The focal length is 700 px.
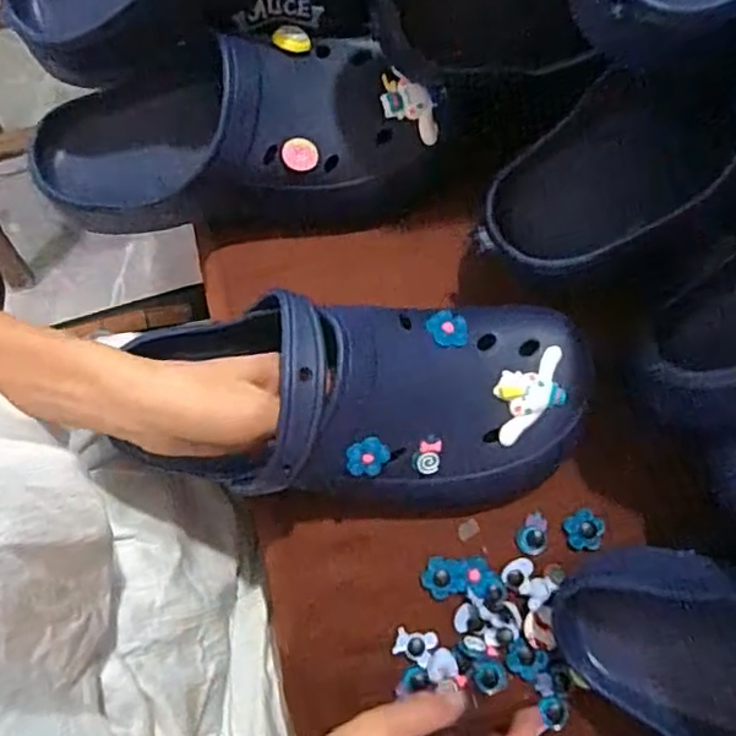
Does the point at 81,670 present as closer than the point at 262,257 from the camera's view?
Yes

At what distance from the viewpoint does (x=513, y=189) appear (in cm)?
44.6

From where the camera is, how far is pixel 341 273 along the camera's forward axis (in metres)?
0.530

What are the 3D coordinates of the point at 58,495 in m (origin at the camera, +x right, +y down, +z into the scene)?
(-0.139, 0.057, 0.317)

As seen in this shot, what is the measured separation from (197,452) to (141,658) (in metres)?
0.142

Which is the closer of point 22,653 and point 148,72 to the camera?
point 22,653

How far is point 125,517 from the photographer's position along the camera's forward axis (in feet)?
1.470

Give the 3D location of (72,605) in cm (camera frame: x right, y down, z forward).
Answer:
(-13.8, 11.1, 33.1)

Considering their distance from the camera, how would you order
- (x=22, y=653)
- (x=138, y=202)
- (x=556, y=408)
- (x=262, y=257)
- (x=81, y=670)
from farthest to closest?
(x=262, y=257) > (x=138, y=202) > (x=556, y=408) > (x=81, y=670) > (x=22, y=653)

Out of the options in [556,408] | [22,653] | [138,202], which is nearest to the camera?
[22,653]

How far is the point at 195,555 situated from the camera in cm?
47.4

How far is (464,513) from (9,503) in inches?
10.81

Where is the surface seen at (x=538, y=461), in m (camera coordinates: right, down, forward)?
(0.104, 0.057, 0.426)

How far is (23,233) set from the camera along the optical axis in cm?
122.7

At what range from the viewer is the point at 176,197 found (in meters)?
0.453

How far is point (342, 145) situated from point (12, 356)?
23.6cm

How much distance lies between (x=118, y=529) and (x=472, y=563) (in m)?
0.223

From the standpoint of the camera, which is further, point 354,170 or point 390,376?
point 354,170

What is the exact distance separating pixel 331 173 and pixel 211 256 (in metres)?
0.111

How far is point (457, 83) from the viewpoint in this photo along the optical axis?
42.3cm

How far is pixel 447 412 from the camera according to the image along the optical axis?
0.404m

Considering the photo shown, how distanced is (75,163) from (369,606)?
1.196 feet

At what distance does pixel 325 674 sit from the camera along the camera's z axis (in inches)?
17.61
